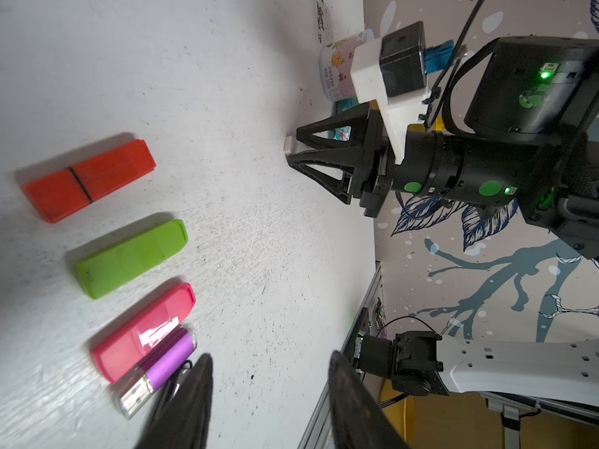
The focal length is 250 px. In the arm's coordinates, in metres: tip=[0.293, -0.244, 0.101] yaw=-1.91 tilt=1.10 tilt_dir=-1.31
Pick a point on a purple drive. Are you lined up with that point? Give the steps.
Purple drive: pixel (170, 359)
Going straight down, the gripper lands at: (149, 324)
Gap right in the picture: about 0.016 m
Gap up in the picture: about -0.023 m
Picture right, in the arm's axes = (cos(yaw), sin(yaw)) = (cos(-1.91), sin(-1.91)) = (-0.333, -0.943)
Picture up, in the arm's axes = (-sin(yaw), cos(yaw)) = (0.943, -0.333)
Move = gap right * picture right + gap up * picture up = 0.016 * (-0.333, -0.943) + (-0.023) * (0.943, -0.333) = (-0.027, -0.007) m
Goal = tip + move = (0.293, -0.244) + (-0.027, -0.007) = (0.266, -0.251) m
Length of the move = sqrt((-0.027)^2 + (-0.007)^2) = 0.028 m
Lined up (within 0.02 m)? 0.028 >= 0.02, so no
